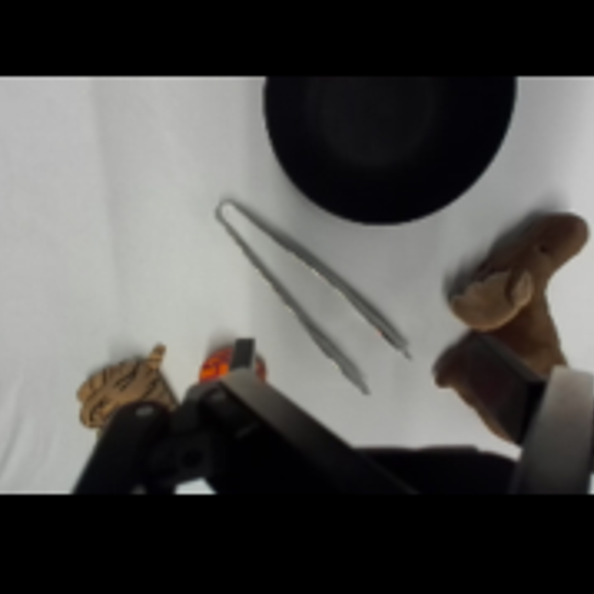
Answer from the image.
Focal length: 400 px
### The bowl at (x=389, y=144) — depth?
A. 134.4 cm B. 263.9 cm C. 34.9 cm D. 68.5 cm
C. 34.9 cm

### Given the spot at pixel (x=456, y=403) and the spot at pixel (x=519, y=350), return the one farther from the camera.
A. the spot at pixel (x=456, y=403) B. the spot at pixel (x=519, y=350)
A. the spot at pixel (x=456, y=403)

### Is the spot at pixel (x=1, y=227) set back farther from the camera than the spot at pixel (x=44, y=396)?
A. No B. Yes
A. No

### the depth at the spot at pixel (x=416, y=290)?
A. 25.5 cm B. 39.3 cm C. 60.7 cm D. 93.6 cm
B. 39.3 cm

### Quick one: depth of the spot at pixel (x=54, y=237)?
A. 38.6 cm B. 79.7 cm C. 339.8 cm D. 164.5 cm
A. 38.6 cm

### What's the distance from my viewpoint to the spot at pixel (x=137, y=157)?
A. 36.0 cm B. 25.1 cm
A. 36.0 cm

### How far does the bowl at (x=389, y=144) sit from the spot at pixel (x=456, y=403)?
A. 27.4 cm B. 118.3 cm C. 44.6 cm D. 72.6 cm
A. 27.4 cm

